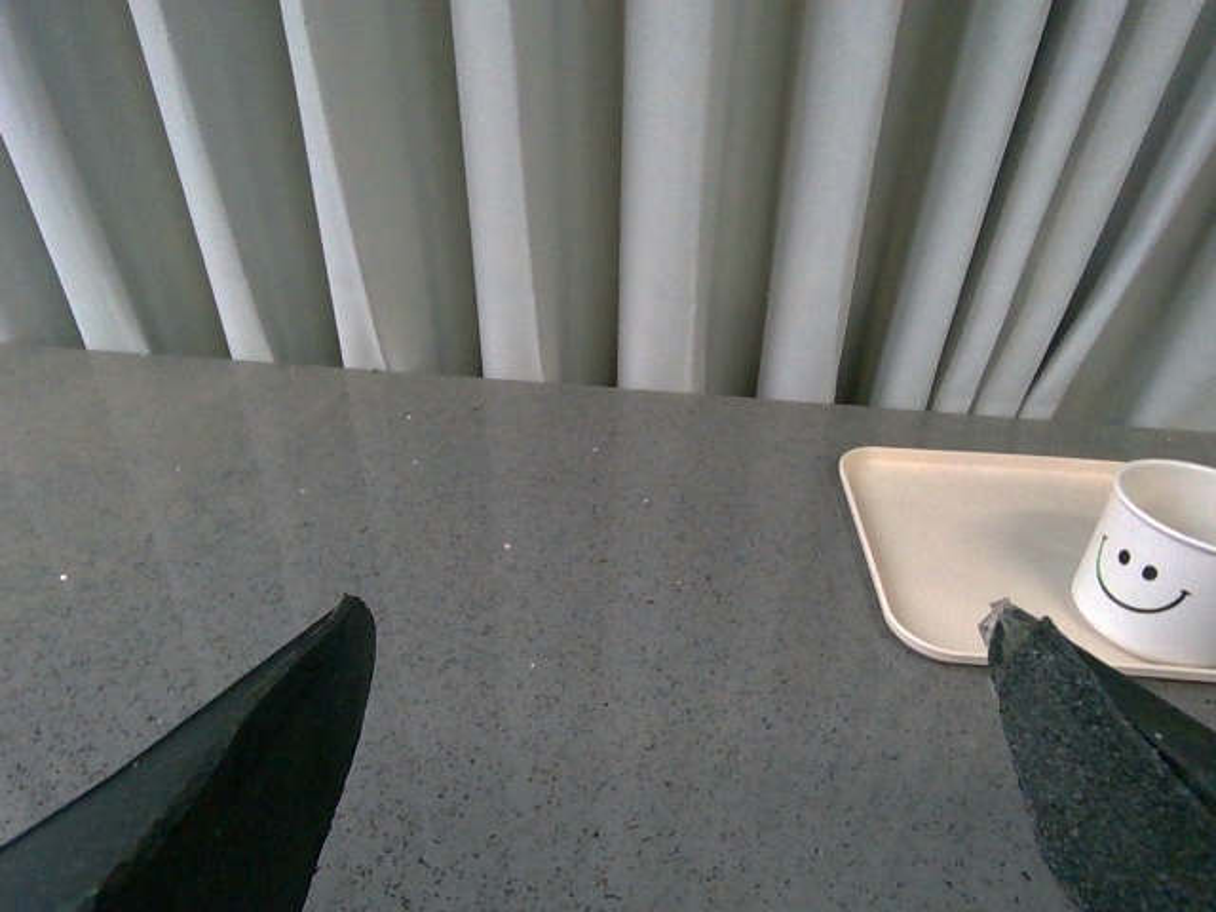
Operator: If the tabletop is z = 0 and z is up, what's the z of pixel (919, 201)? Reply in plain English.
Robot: Pixel (919, 201) is 17.8 centimetres above the tabletop.
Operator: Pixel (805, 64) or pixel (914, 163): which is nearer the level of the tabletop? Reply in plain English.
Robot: The one that's lower is pixel (914, 163).
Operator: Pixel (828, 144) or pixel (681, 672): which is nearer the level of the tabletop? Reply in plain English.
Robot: Of pixel (828, 144) and pixel (681, 672), pixel (681, 672) is lower.
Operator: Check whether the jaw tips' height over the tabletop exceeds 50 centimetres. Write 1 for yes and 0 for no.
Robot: 0
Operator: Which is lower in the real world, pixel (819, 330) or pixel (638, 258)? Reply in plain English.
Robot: The one that's lower is pixel (819, 330).
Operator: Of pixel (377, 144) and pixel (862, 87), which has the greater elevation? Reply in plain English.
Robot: The one that's higher is pixel (862, 87).
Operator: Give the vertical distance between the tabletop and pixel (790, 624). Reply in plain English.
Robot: Pixel (790, 624) is 0.0 centimetres above the tabletop.
